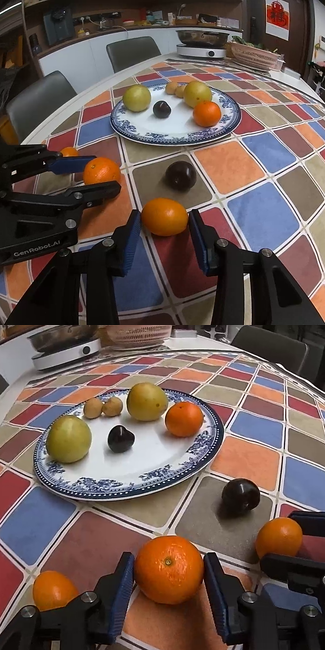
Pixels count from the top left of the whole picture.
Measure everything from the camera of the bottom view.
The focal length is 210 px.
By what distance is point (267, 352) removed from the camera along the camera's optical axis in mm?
594

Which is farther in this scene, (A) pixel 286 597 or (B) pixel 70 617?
(A) pixel 286 597

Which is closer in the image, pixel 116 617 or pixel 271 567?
pixel 116 617

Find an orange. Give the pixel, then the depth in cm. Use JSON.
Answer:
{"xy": [168, 569], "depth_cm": 9.9}

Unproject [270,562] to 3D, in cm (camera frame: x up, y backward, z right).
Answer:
(-4.4, -10.8, 6.4)

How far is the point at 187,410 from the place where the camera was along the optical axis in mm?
206

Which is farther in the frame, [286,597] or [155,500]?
[155,500]

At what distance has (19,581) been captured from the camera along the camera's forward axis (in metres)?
0.13

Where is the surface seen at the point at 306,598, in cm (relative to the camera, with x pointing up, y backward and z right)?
(-7.8, -10.9, 10.4)

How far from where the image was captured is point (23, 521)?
0.16 meters

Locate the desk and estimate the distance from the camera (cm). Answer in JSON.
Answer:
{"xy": [301, 477], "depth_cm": 18.7}

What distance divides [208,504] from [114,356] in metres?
0.58

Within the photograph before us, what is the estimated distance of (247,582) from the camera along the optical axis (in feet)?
0.41

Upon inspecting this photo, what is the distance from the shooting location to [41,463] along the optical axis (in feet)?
0.64

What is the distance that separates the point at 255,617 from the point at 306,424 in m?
0.32

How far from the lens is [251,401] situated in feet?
0.99

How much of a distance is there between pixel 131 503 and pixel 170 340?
0.88 m

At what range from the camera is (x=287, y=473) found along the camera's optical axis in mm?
191

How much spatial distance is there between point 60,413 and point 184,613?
32.4cm

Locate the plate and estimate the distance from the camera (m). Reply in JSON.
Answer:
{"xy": [170, 481], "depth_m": 0.166}
